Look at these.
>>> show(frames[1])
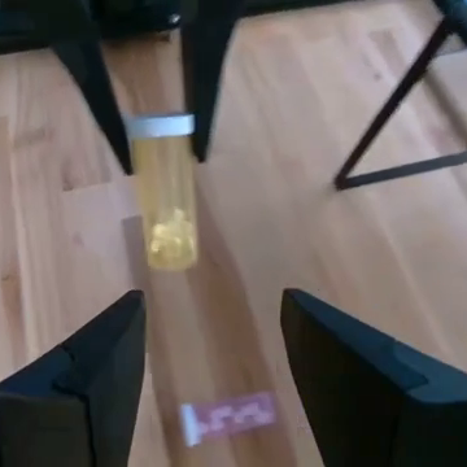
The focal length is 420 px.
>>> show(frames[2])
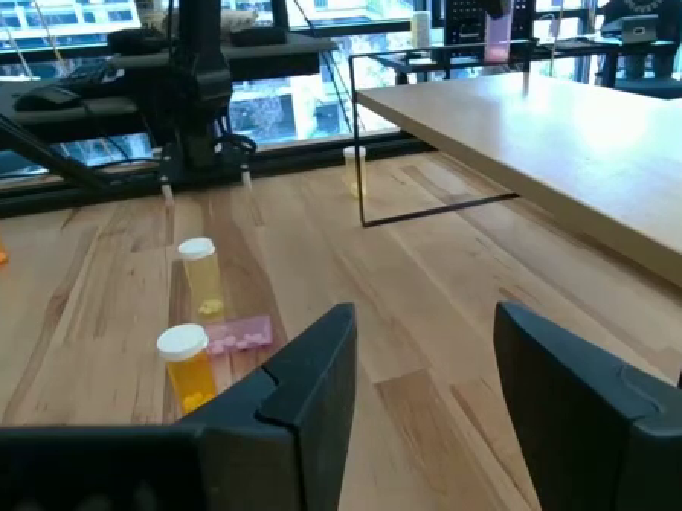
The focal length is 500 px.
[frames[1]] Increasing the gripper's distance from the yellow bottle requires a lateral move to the right.
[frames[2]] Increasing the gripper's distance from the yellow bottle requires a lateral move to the right.
